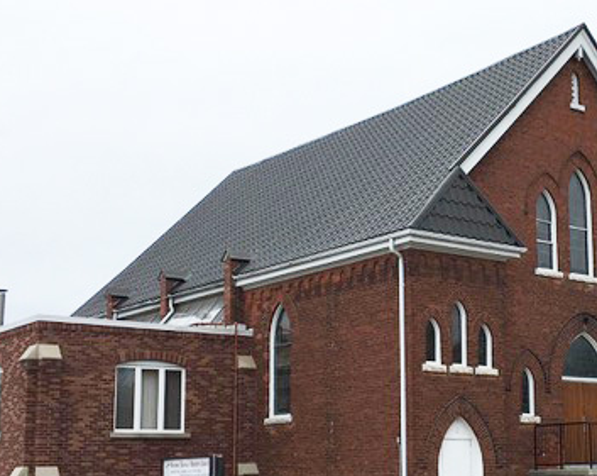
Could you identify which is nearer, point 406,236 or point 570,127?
point 406,236

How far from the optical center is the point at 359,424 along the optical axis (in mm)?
26770

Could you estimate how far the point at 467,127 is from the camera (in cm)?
2950

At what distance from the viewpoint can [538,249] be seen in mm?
29533

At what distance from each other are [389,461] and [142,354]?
6.59 meters

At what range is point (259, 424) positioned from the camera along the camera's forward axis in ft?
99.7

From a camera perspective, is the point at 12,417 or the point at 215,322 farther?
the point at 215,322

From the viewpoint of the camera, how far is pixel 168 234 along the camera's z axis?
4334 centimetres

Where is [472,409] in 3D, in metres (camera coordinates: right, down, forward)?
(3.69, 3.62, 26.43)

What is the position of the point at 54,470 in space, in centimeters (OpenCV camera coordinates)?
(-522, 496, 2675)

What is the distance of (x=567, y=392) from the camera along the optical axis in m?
29.3

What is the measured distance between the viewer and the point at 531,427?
92.3ft

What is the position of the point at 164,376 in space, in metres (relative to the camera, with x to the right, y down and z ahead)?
(-3.15, 3.26, 29.31)

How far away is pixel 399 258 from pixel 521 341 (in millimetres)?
4122

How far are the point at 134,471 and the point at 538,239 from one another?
429 inches

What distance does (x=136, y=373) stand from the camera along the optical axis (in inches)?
1130

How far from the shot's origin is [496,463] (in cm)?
2643

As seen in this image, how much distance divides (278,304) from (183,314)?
5646 mm

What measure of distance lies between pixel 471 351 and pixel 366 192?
5320 millimetres

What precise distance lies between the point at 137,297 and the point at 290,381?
34.3 ft

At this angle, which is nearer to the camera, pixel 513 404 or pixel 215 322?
pixel 513 404
